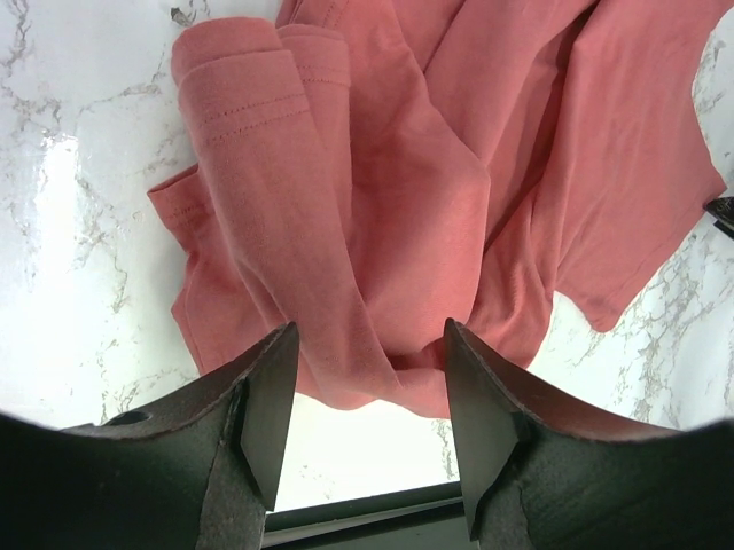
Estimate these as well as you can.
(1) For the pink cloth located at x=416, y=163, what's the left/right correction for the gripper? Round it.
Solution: 1 in right
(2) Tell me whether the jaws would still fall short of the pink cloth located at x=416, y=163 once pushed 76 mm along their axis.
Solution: Yes
